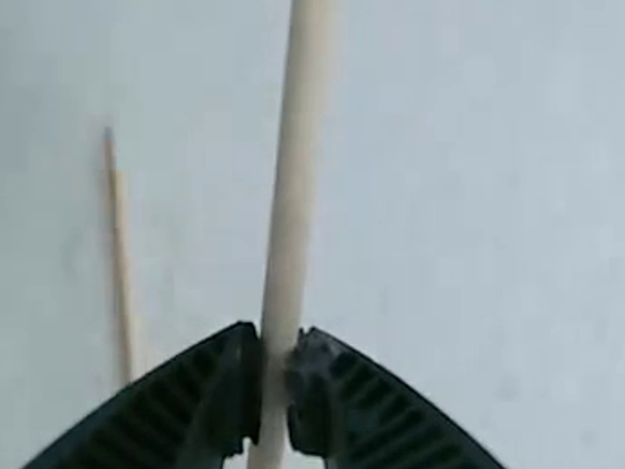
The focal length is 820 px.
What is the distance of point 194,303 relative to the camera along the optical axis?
270 mm

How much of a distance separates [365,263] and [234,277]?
4.6 cm

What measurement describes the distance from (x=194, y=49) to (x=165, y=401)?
19.0 centimetres

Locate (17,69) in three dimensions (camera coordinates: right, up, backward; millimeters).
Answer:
(-97, 54, -266)

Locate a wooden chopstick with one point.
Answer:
(308, 47)

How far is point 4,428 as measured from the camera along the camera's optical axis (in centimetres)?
25.3

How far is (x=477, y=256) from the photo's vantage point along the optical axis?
0.29m

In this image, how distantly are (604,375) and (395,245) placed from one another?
0.09 meters

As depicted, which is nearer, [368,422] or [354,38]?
[368,422]

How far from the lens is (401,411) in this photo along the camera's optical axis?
10.8 centimetres

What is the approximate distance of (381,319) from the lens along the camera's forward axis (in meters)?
0.28

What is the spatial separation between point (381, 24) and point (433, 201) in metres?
0.07

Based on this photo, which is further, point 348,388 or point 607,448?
point 607,448

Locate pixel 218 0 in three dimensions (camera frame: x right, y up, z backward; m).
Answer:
(-0.033, 0.081, -0.284)

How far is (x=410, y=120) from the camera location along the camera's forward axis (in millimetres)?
294

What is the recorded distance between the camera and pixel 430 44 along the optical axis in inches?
11.77

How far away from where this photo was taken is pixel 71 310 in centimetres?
26.2
